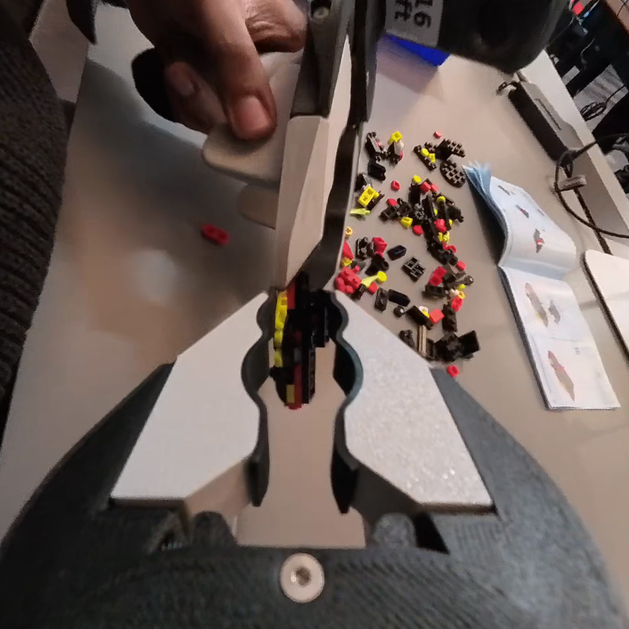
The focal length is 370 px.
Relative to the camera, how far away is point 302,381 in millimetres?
146

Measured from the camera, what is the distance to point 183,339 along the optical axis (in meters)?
0.184

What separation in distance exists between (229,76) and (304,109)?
3.8 cm

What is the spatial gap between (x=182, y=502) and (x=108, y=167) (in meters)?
0.208

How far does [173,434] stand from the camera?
0.073 m

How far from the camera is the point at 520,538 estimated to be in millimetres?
58

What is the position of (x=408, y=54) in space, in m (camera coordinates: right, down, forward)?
(0.115, -0.320, 0.465)

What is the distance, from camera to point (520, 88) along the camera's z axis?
54.9 centimetres

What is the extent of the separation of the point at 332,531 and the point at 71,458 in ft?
0.480

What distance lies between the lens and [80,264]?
0.579 ft

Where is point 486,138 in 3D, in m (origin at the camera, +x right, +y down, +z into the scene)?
(0.211, -0.216, 0.466)

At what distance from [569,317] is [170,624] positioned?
42.0 centimetres

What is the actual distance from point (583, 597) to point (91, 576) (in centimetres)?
7.1

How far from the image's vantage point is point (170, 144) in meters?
0.234

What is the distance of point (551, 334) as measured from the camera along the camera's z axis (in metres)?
0.340

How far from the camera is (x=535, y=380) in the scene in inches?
12.01

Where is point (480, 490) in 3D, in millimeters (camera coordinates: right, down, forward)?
(29, 32, 65)
